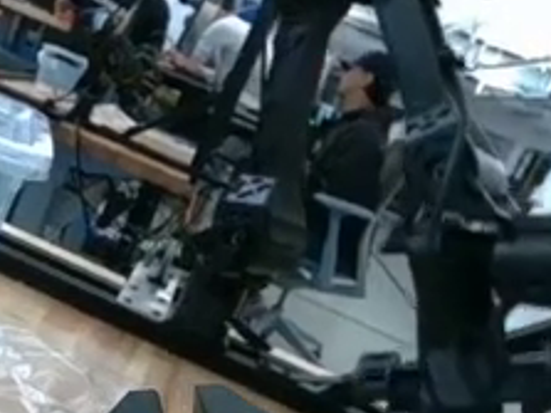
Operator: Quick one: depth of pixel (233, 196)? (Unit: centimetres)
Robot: 77 centimetres
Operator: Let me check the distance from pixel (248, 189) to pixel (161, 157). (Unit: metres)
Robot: 1.60 metres
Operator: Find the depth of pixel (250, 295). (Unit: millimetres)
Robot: 772 millimetres
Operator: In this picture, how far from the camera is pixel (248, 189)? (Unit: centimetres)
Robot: 76 centimetres
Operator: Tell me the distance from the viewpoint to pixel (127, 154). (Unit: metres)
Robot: 2.21 metres
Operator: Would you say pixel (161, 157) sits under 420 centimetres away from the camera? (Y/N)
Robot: Y
